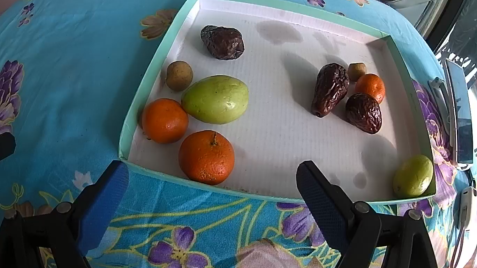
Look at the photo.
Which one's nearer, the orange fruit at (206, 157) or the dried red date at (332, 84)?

The orange fruit.

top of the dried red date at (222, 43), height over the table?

Around 1.3 inches.

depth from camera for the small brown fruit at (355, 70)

Around 7.6 inches.

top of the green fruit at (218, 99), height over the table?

Around 1.3 inches.

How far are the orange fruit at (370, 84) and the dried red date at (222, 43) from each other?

Around 6.1 inches.

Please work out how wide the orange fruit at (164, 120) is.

Around 1.4 inches.

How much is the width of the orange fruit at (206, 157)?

Around 1.5 inches.

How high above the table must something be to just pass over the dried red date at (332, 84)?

Around 1.3 inches.

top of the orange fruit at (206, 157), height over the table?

Around 1.2 inches.

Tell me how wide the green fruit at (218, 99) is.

Around 2.0 inches.

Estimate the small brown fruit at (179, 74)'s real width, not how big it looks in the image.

Around 0.9 inches.

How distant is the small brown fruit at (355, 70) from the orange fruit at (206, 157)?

Around 7.3 inches.

